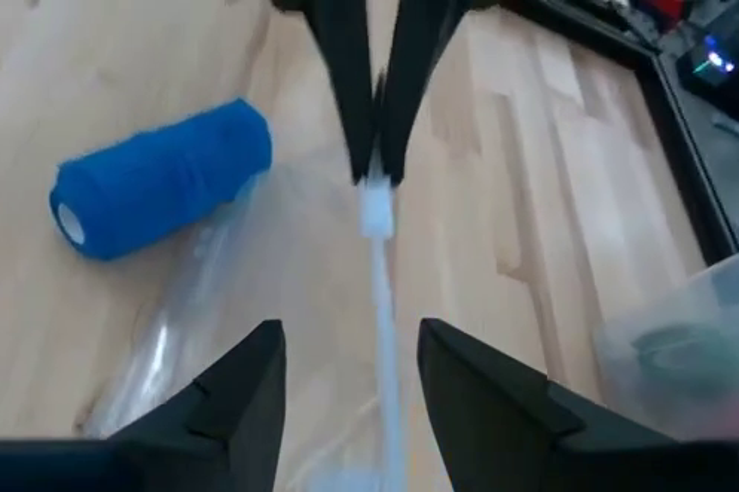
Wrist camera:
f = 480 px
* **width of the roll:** 4.4 centimetres
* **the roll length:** 10.7 centimetres
